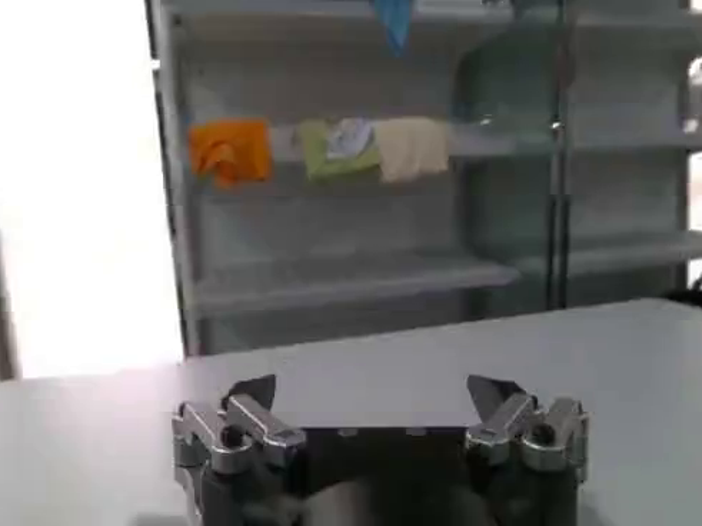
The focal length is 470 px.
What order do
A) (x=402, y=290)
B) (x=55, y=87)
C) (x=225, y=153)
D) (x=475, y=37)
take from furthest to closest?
(x=55, y=87)
(x=475, y=37)
(x=402, y=290)
(x=225, y=153)

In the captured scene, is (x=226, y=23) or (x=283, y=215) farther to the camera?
(x=283, y=215)

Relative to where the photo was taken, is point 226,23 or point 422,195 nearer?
point 226,23

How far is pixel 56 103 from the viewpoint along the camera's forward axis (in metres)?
1.52

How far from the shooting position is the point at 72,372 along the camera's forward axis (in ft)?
5.45

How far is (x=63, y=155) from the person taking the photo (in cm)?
154.5

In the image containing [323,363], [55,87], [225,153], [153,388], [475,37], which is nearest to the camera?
[153,388]

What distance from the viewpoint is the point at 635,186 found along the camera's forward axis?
1.85 meters

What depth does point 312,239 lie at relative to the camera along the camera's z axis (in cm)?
156.6

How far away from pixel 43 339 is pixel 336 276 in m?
1.10

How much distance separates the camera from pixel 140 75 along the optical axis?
5.047 feet

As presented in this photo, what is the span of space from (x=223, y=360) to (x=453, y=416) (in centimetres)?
31.1

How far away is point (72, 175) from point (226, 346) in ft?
2.55

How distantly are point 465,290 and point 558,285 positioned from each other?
1.473 feet

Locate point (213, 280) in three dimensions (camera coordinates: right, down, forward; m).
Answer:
(-0.391, 0.051, 1.336)

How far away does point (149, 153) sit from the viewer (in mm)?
1583

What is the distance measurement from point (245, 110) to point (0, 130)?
0.80m

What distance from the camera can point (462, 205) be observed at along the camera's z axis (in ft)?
5.43

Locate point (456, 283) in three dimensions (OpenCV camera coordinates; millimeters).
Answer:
(290, 57, 1298)

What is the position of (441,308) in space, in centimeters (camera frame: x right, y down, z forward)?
(31.9, 16.0, 168.0)

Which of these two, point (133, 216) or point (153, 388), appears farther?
point (133, 216)

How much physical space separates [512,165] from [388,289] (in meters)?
0.53

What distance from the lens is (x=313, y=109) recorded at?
4.994ft
